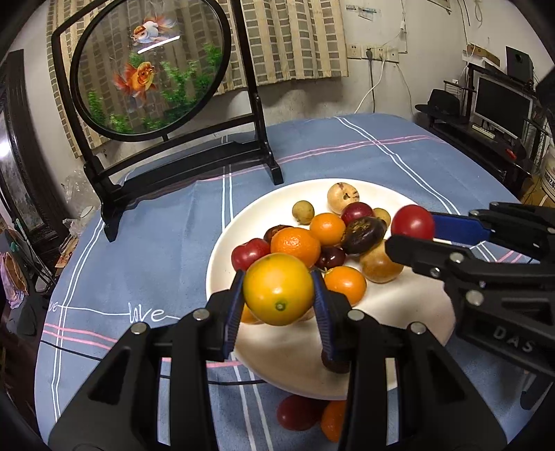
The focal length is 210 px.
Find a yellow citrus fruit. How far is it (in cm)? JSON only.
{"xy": [278, 288], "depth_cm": 9.0}
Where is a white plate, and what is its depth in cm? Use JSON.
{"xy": [284, 354], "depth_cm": 14.6}
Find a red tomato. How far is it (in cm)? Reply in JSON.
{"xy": [413, 221], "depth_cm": 10.4}
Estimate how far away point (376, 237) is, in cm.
17.5
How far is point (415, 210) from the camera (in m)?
0.11
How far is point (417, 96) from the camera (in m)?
0.91
